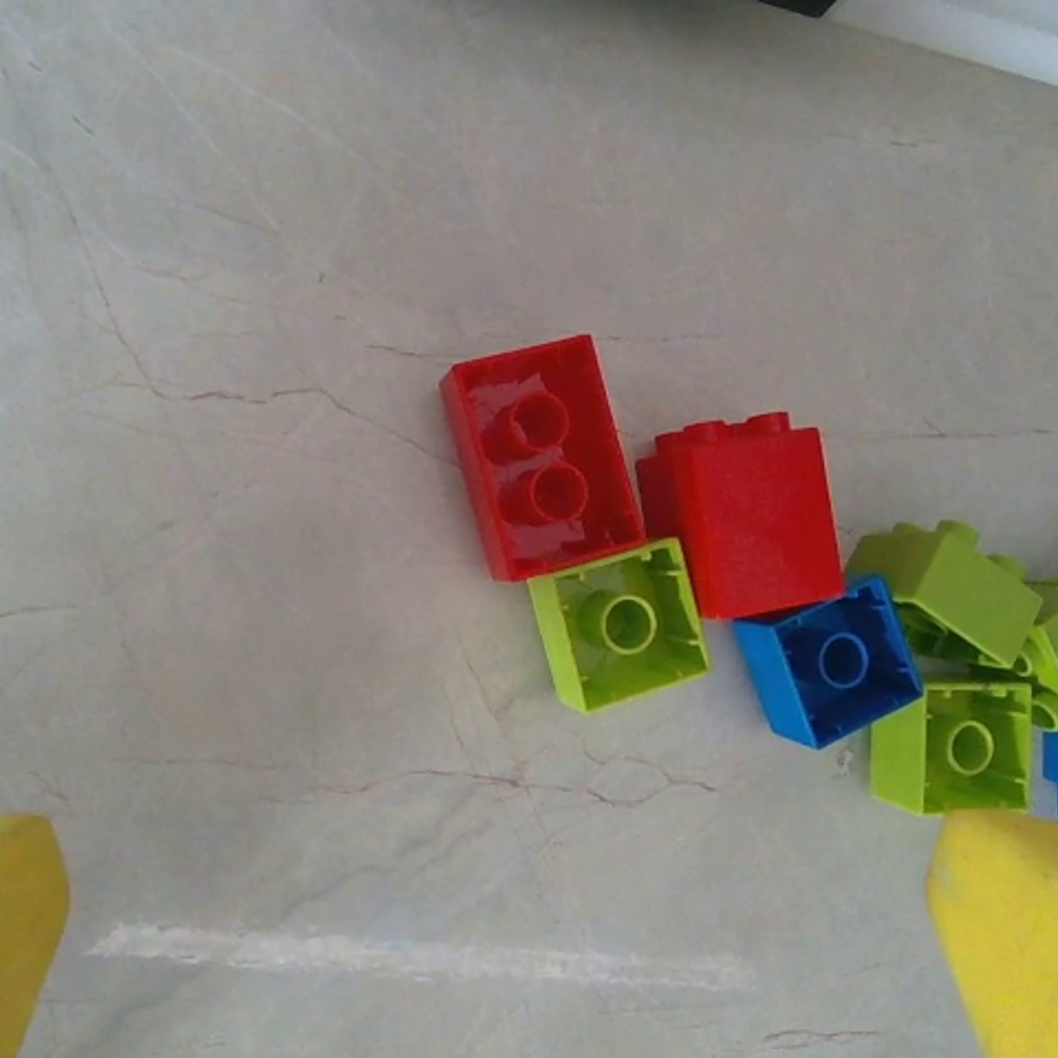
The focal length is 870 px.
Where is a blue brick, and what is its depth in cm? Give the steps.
Pixel: (827, 660)
Edge pixels: (757, 694), (905, 637)
Span in the image = √((905 − 757)² + (694 − 637)²) = 159 px
Actual span ≈ 3.7 cm
Distance = focal length × actual span / span in the image = 870 × 3.7 / 159 = 20.2 cm
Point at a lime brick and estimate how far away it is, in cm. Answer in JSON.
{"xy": [624, 624], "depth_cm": 19.6}
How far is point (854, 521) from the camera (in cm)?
22.8
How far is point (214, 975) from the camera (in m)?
0.190
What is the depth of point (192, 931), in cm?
18.9
